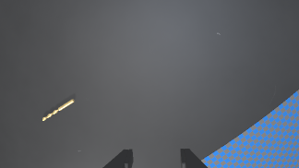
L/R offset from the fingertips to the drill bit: 124mm to the left
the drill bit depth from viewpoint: 257mm
